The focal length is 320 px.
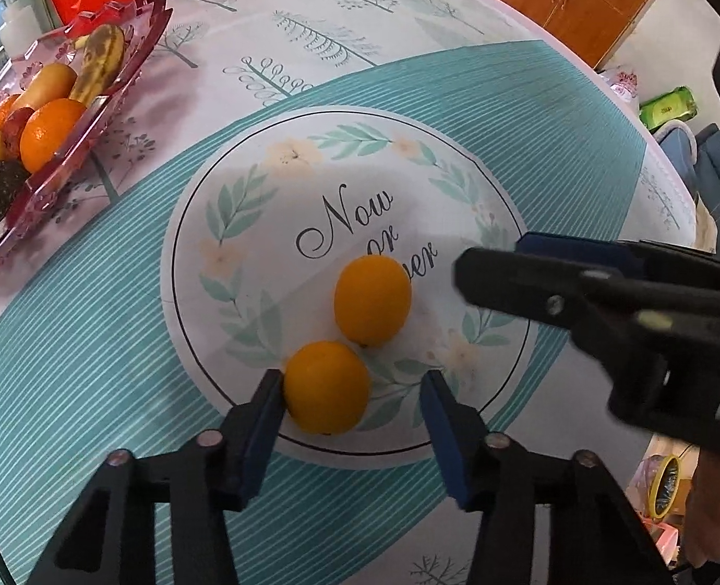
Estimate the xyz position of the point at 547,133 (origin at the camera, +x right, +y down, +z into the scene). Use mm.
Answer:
(166, -140, 222)

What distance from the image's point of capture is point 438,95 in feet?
0.676

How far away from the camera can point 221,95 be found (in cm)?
17.3

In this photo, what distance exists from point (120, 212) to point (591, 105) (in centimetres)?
49.1

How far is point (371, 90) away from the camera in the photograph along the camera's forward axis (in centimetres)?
19.4

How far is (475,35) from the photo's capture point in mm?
268

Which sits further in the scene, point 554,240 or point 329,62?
point 329,62

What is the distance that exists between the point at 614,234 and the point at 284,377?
267mm

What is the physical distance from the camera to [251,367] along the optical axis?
128 mm

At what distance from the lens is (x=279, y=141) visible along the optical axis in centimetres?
16.6

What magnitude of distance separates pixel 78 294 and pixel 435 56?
324mm

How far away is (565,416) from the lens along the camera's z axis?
0.147 metres

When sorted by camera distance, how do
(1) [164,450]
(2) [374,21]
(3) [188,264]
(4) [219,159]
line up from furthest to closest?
(2) [374,21] → (4) [219,159] → (3) [188,264] → (1) [164,450]

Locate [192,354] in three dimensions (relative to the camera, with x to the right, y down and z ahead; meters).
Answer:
(-0.072, 0.027, 0.124)

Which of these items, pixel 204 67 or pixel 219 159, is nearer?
pixel 219 159

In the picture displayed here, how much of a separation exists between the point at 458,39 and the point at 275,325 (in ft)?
1.121

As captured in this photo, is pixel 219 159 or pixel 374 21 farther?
pixel 374 21

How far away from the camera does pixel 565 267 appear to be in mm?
72

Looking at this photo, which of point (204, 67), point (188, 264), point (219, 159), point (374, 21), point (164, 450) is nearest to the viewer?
point (164, 450)

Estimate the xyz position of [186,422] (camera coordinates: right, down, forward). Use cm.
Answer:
(-7.4, 5.6, 11.5)

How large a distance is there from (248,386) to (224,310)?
0.115 ft

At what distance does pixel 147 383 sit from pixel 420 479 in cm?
13.0

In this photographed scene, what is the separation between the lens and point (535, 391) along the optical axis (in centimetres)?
14.8
